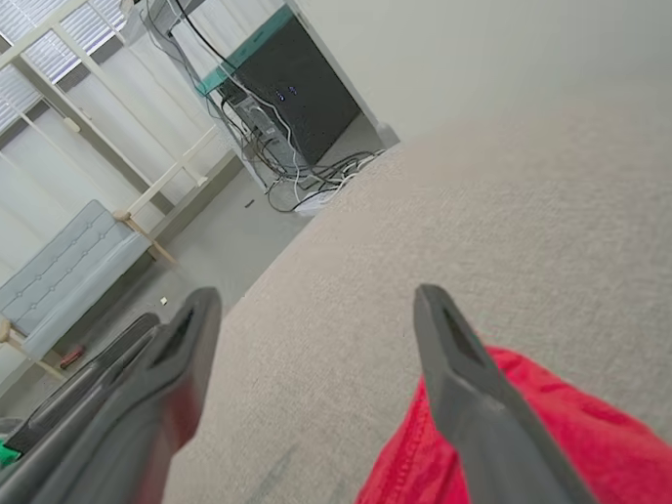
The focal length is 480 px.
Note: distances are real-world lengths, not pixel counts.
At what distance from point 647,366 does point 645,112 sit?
22.5 cm

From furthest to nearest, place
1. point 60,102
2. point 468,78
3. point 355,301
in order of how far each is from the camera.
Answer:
point 60,102
point 468,78
point 355,301

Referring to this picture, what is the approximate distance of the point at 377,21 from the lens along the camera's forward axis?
2.697 feet

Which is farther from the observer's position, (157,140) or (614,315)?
(157,140)

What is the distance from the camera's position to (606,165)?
1.034ft

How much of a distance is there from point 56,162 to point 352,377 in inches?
107.27

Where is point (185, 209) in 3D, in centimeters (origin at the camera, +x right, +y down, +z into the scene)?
(-86.2, -24.5, 268.6)

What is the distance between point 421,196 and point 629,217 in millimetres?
203

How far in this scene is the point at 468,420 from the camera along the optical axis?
0.261 feet

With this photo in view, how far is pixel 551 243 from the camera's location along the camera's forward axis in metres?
0.286

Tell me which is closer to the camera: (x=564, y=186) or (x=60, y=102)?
(x=564, y=186)

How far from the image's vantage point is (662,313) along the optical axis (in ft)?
0.685

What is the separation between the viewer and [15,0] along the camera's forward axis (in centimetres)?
227.2

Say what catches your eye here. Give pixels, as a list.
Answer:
- garment [660,488]

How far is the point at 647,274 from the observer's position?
0.749 ft

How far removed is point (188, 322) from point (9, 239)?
2.935 meters

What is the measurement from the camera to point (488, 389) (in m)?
0.080

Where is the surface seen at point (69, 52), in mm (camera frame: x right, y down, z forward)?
(-1386, -1042, 2417)
